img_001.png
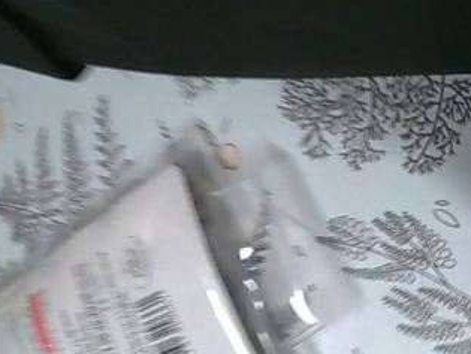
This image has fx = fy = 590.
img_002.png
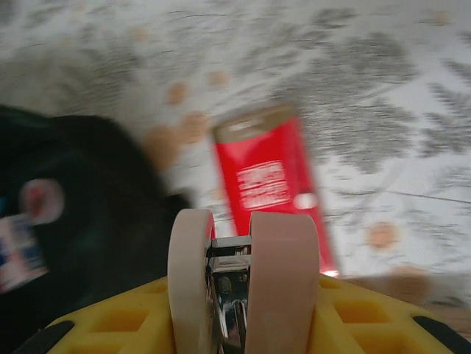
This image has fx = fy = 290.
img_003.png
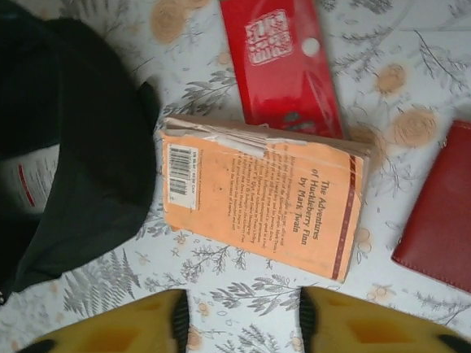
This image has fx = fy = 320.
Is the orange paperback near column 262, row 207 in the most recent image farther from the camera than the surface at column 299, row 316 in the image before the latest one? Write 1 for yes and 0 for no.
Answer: 1
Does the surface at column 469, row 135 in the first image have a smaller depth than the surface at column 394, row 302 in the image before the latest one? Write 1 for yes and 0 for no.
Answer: 0
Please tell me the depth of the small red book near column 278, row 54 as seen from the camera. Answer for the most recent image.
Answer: 25.4cm
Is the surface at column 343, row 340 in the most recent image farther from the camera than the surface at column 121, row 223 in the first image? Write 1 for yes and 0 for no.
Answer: 0
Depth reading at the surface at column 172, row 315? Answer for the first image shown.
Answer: 17.5cm
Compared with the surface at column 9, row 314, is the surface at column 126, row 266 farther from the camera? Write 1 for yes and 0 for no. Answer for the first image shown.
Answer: 0
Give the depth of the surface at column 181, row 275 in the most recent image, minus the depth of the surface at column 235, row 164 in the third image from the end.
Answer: 16.5cm
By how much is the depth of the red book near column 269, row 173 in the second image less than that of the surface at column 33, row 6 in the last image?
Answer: 16.1cm
